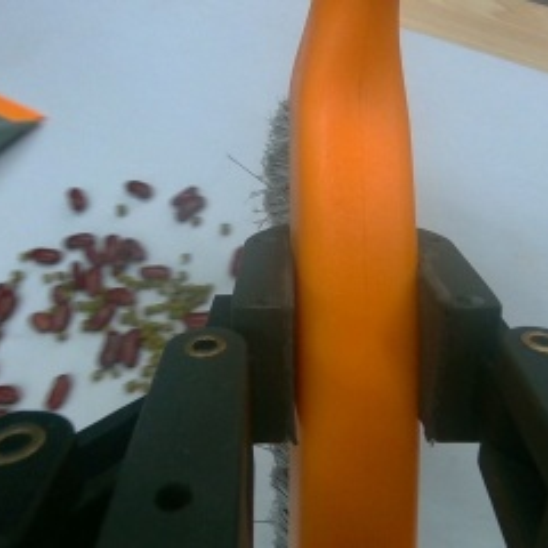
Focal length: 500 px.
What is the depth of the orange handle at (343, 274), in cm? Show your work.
Actual size ≈ 1.9 cm
Endpoints: (295, 274), (414, 274)
Apparent size = 414 - 295 = 119 px
Distance = focal length × actual size / apparent size = 500 × 1.9 / 119 = 8.0 cm
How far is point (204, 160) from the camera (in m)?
0.274
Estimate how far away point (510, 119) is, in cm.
27.7
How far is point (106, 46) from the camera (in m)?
0.334
